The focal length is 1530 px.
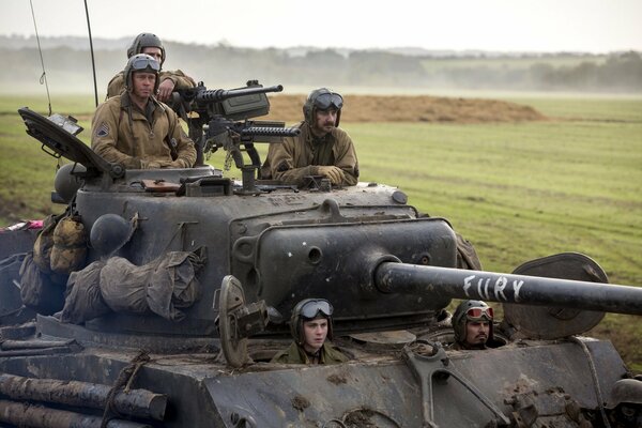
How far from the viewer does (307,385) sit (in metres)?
11.9

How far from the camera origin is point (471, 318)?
13.1 meters

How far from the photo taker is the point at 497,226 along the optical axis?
2838cm

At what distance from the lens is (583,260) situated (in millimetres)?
13445

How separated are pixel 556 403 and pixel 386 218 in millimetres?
2230

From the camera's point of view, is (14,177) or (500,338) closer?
(500,338)

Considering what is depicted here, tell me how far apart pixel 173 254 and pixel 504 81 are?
153 ft

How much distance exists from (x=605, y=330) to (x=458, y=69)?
41.3 metres

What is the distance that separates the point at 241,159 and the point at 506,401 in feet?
12.0

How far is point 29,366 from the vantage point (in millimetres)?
13508

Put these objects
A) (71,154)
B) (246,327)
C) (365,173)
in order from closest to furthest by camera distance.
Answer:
(246,327)
(71,154)
(365,173)

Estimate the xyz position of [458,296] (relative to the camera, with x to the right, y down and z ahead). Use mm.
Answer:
(1099, 663, 12203)

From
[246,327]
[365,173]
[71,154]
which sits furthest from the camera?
[365,173]

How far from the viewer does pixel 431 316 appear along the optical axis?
45.3ft

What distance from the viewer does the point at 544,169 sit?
3550 cm

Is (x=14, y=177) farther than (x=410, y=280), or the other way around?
(x=14, y=177)

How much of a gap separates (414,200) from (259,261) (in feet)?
58.5

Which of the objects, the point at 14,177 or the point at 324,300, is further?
the point at 14,177

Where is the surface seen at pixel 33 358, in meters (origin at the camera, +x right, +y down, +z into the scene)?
(-2.54, 1.28, 13.48)

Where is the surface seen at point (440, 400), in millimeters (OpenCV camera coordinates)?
(958, 1499, 12258)

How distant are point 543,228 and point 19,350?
1612 centimetres

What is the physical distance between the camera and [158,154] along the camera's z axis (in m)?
14.8

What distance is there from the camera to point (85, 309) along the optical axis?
13.2 meters
